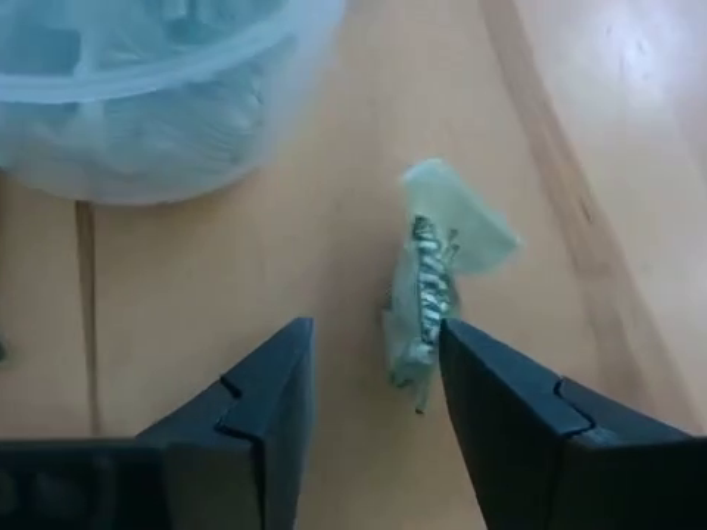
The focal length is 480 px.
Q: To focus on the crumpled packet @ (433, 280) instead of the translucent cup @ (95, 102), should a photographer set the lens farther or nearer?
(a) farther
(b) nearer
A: a
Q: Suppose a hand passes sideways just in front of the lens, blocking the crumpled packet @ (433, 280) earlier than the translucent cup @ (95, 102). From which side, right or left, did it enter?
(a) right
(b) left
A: a
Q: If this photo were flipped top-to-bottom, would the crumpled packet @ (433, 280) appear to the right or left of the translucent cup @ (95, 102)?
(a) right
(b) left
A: a
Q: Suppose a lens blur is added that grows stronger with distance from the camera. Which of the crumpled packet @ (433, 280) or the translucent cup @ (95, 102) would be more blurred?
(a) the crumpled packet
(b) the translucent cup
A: a
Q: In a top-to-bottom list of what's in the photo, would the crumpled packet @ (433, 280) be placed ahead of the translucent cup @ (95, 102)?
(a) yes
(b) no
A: b
